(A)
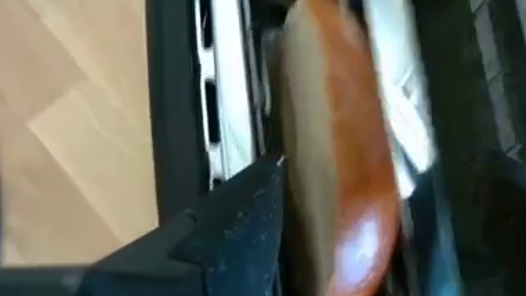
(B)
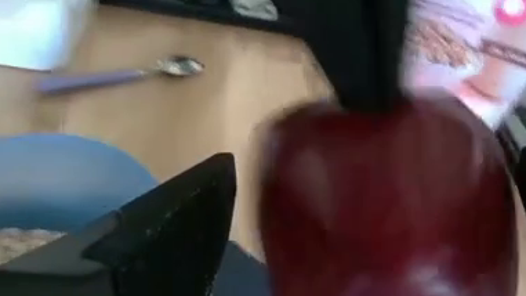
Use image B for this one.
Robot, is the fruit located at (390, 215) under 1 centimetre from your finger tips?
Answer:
no
